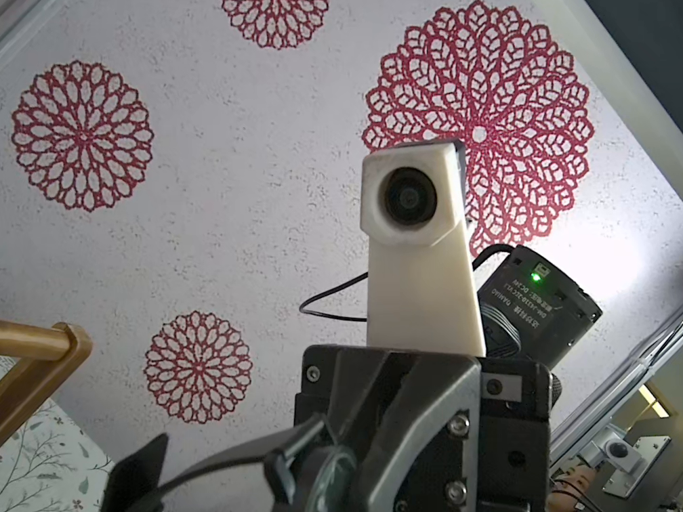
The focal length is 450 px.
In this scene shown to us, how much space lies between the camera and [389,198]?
0.17 meters

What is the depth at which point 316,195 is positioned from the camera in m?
0.74

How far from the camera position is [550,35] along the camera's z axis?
2.518ft

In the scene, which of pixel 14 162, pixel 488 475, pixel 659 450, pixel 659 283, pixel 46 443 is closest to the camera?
pixel 488 475

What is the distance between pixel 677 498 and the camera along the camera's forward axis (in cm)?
56.6

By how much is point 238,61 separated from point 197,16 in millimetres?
85

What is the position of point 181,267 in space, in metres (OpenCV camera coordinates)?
(-0.253, 0.021, 0.722)

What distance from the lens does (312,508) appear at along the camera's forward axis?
8.1 cm

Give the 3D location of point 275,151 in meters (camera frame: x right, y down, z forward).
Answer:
(-0.105, -0.149, 0.736)

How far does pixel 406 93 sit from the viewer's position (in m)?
0.75

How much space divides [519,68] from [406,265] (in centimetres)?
70.0

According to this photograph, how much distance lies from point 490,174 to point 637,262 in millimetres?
293

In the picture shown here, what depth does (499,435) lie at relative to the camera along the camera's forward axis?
0.16 m

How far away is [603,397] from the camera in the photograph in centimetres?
72.1

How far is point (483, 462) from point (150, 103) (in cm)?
72.1

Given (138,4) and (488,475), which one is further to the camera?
(138,4)

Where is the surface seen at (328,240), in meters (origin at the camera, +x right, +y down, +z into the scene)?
(-0.022, -0.019, 0.739)

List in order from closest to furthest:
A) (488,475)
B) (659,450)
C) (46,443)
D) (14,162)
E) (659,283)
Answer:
(488,475), (46,443), (659,450), (14,162), (659,283)

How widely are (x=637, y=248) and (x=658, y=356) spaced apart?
6.77 inches

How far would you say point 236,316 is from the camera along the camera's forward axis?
2.384 feet

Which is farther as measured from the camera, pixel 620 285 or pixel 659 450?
pixel 620 285

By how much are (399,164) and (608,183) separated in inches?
29.13

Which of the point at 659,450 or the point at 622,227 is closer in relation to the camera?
the point at 659,450
